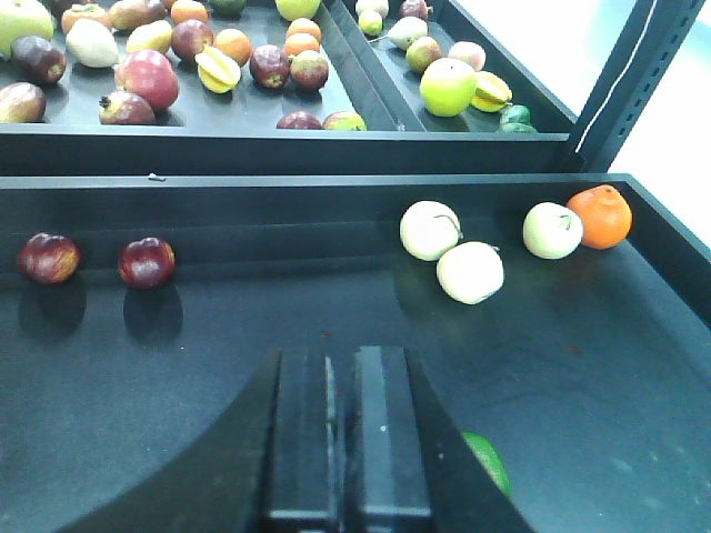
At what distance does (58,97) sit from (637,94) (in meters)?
0.927

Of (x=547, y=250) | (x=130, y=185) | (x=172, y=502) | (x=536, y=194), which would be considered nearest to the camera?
(x=172, y=502)

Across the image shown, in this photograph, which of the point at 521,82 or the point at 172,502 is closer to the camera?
the point at 172,502

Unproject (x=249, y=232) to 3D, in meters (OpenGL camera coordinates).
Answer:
(-0.132, 0.013, -0.773)

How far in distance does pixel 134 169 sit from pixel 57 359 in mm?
318

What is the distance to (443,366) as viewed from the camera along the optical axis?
0.653 metres

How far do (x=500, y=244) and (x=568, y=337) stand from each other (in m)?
0.180

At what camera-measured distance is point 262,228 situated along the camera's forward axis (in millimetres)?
784

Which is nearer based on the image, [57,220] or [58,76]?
[57,220]

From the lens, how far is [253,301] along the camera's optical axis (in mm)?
680

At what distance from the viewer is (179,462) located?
0.263 feet

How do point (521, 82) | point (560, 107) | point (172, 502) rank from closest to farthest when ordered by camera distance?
point (172, 502)
point (560, 107)
point (521, 82)

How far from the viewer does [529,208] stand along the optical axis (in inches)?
35.74

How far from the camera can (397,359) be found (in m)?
0.109

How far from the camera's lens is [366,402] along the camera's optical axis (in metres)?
0.095

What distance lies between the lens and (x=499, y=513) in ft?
0.228

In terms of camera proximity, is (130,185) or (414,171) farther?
(414,171)

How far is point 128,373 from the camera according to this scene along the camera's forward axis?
0.579 m

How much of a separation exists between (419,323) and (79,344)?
15.57 inches

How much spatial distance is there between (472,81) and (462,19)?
0.426 meters

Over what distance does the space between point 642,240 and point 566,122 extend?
28.5 centimetres

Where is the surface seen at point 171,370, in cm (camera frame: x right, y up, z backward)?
(-18.4, -13.8, -59.0)

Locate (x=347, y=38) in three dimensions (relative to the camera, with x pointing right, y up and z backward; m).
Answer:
(0.010, 0.475, -1.283)
